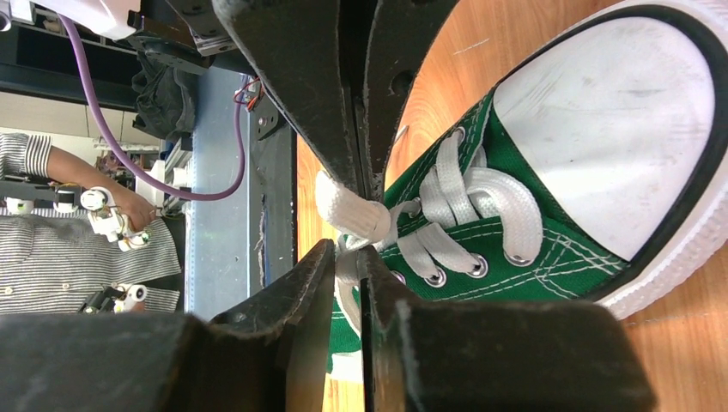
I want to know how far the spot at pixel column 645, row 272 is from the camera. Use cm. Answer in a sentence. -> From the lens, the spot at pixel column 645, row 272 is about 10.3 cm away.
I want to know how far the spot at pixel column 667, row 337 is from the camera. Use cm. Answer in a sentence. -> From the lens, the spot at pixel column 667, row 337 is about 11.9 cm away.
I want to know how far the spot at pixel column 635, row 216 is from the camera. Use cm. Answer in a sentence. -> From the lens, the spot at pixel column 635, row 216 is about 9.8 cm away.
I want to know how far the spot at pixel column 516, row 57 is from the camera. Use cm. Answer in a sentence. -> From the lens, the spot at pixel column 516, row 57 is about 16.9 cm away.
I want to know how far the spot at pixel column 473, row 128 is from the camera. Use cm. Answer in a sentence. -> From the lens, the spot at pixel column 473, row 128 is about 13.1 cm away.
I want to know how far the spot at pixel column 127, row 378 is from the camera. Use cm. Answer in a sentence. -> From the lens, the spot at pixel column 127, row 378 is about 3.0 cm away.
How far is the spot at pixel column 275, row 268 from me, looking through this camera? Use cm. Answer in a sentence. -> The camera sees the spot at pixel column 275, row 268 at a depth of 39.2 cm.
